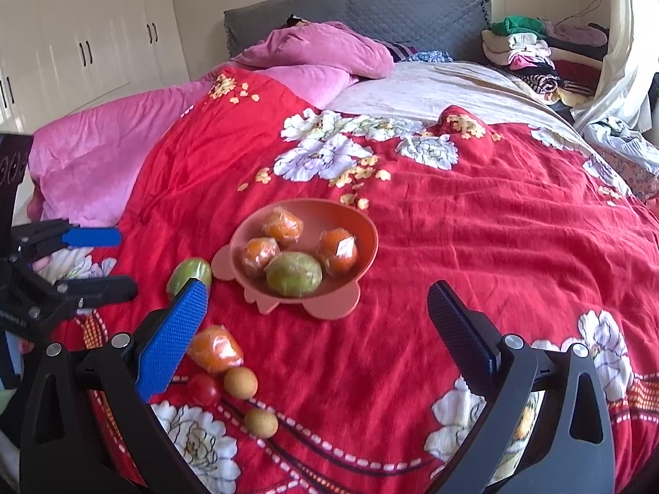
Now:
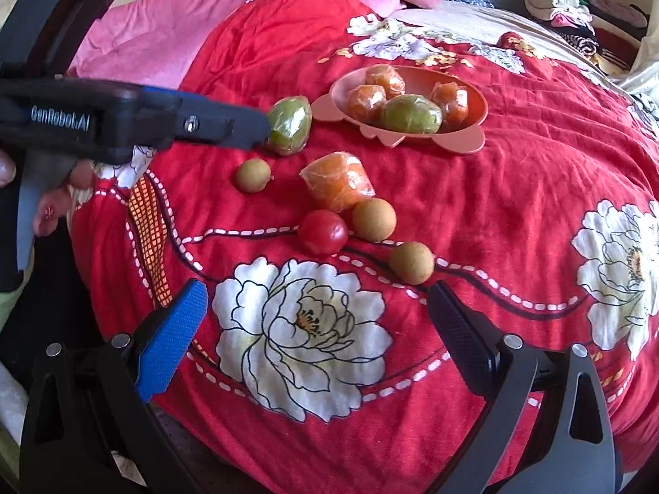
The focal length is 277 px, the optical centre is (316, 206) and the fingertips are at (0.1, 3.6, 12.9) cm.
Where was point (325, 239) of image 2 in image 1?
[204, 396]
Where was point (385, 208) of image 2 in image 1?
[248, 377]
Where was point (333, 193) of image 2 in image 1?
[205, 364]
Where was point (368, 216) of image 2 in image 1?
[233, 383]
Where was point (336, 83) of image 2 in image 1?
[239, 228]
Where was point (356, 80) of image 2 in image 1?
[257, 224]
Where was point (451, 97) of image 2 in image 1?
[332, 251]
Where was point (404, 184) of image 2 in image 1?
[273, 350]
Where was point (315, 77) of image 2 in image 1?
[227, 216]
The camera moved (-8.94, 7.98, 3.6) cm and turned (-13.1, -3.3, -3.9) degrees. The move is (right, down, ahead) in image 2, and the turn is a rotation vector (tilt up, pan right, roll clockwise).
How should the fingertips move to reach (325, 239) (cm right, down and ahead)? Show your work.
Same point in image 1: (204, 396)
Lens distortion: too large to triangulate
Estimated depth ≈ 15.4 cm
Right of the camera = (x - centre x) × depth / focal length = (325 - 316) × 15.4 / 277 = 0.5 cm
Down from the camera = (y - centre y) × depth / focal length = (239 - 206) × 15.4 / 277 = 1.8 cm
Offset = (right, down, depth) - fingertips = (0.5, 1.8, 15.4) - (0.1, 3.6, 12.9) = (0.4, -1.8, 2.5) cm
Between the fingers? no
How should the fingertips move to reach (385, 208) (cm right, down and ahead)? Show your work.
Same point in image 1: (248, 377)
Lens distortion: too large to triangulate
Estimated depth ≈ 15.9 cm
Right of the camera = (x - centre x) × depth / focal length = (385 - 316) × 15.9 / 277 = 4.0 cm
Down from the camera = (y - centre y) × depth / focal length = (208 - 206) × 15.9 / 277 = 0.1 cm
Offset = (right, down, depth) - fingertips = (4.0, 0.1, 15.9) - (0.1, 3.6, 12.9) = (3.9, -3.5, 3.0) cm
Between the fingers? no
